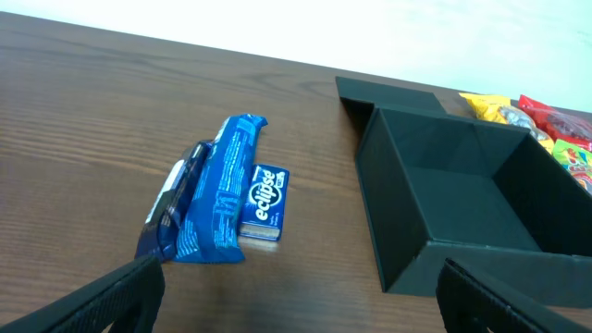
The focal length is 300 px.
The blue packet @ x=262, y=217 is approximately 34 mm in width.
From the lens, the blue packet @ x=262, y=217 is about 268 mm away.
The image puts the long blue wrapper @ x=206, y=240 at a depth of 233 mm.
